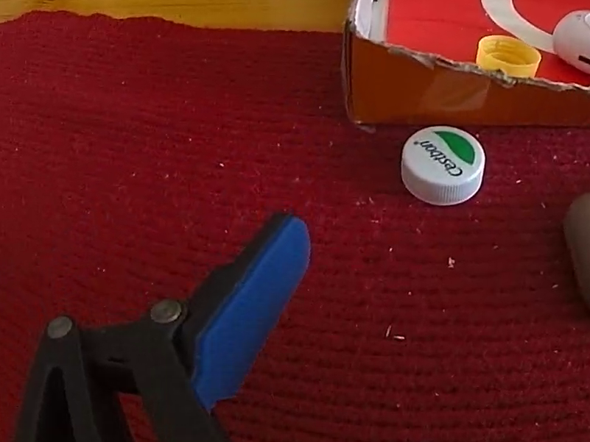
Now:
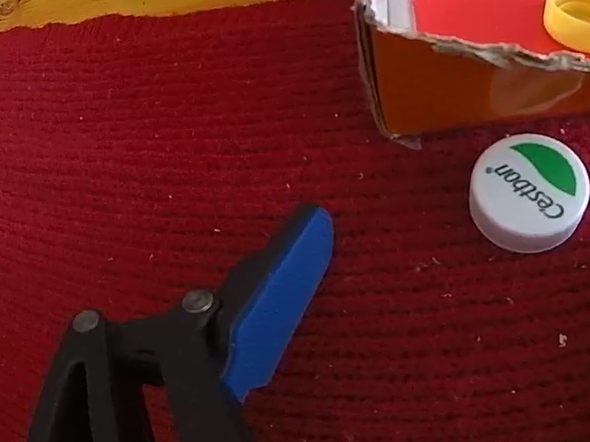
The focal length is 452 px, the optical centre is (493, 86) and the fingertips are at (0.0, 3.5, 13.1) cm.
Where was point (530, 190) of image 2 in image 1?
[441, 157]
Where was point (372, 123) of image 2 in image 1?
[344, 113]
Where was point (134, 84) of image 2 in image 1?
[170, 67]
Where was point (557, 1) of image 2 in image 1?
[488, 50]
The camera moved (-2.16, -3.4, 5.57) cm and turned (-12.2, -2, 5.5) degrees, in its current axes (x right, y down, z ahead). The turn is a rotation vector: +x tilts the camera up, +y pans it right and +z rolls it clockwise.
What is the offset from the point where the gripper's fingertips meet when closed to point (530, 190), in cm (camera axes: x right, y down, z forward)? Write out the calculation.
In image 1: (441, 157)
Lens distortion: small
Without the rotation = (441, 157) rotated by (12.2, 2, -5.5) degrees = (460, 64)
Shift in y = 64 - 190 = -126 px
Pixels from centre = 64 - 86 = -22 px
Depth = (focal length × move down - pixels from centre × move ahead) / shift = (452 × (-3.4) - (-22) × 5.57) / (-126) = (-1536.8 - (-122.54)) / (-126) = -1414.26 / (-126) = 11.2 cm
Right of the camera = (x - centre x) × depth / focal length = (530 - 493) × 11.2 / 452 = 0.9 cm
Down from the camera = (y - centre y) × depth / focal length = (190 - 86) × 11.2 / 452 = 2.6 cm
Offset = (right, down, depth) - fingertips = (0.9, 2.6, 11.2) - (0.0, 3.5, 13.1) = (0.9, -0.9, -1.9) cm
Between the fingers? maybe
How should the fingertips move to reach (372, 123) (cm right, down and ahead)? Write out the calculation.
In image 1: (344, 113)
Lens distortion: small
Without the rotation = (344, 113) rotated by (12.2, 2, -5.5) degrees = (359, 30)
Shift in y = 30 - 123 = -93 px
Pixels from centre = 30 - 86 = -56 px
Depth = (focal length × move down - pixels from centre × move ahead) / shift = (452 × (-3.4) - (-56) × 5.57) / (-93) = (-1536.8 - (-311.92)) / (-93) = -1224.88 / (-93) = 13.2 cm
Right of the camera = (x - centre x) × depth / focal length = (372 - 493) × 13.2 / 452 = -3.5 cm
Down from the camera = (y - centre y) × depth / focal length = (123 - 86) × 13.2 / 452 = 1.1 cm
Offset = (right, down, depth) - fingertips = (-3.5, 1.1, 13.2) - (0.0, 3.5, 13.1) = (-3.5, -2.4, 0.1) cm
Between the fingers? no
